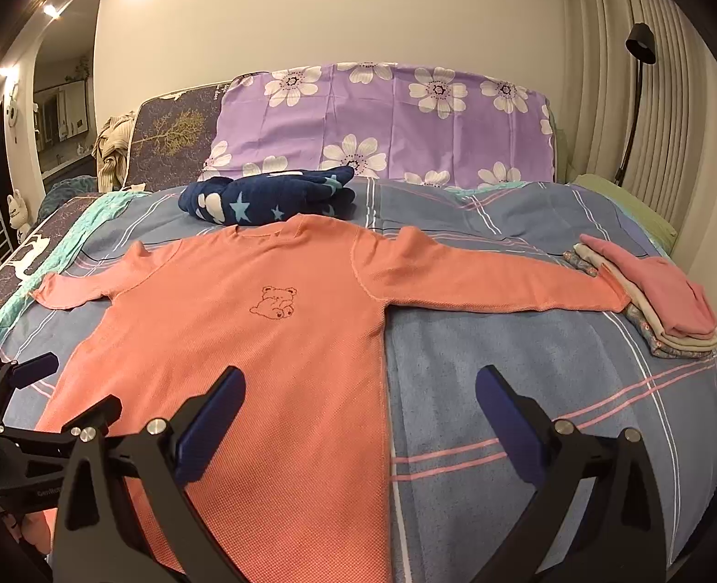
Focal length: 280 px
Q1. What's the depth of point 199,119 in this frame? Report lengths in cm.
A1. 92.2 centimetres

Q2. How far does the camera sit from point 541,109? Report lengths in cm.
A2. 86.6 centimetres

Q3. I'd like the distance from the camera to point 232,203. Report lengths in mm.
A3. 478 millimetres

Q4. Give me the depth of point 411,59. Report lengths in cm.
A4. 90.4 centimetres

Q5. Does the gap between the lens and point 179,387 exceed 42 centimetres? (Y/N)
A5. N

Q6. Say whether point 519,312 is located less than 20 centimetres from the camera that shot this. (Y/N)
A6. N

